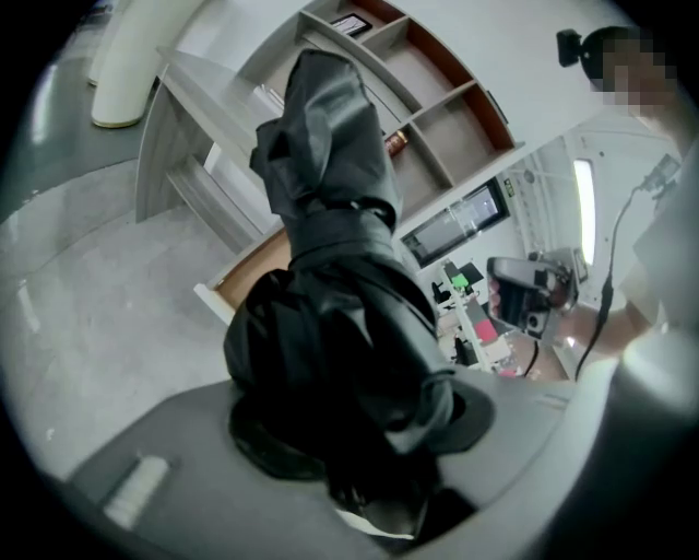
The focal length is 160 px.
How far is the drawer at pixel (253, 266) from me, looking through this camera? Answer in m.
0.301 metres.
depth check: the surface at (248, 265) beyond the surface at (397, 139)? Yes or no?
No.
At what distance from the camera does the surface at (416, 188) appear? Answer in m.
0.582 metres.
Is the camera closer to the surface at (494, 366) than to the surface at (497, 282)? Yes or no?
No.
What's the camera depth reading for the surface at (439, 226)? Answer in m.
3.291 metres.
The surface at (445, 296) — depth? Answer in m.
3.230 metres.
